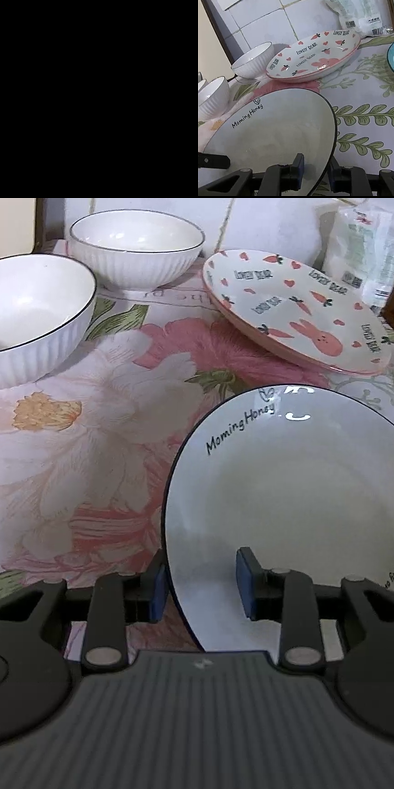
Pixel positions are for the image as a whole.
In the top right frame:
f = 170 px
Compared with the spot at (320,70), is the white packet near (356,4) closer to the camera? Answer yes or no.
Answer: No
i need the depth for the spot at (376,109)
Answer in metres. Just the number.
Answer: 0.194
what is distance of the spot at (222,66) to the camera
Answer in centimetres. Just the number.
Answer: 53.0
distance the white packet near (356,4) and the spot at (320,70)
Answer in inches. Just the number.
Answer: 7.6
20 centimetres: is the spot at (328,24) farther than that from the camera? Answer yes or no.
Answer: Yes
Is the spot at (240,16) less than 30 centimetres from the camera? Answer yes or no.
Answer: No
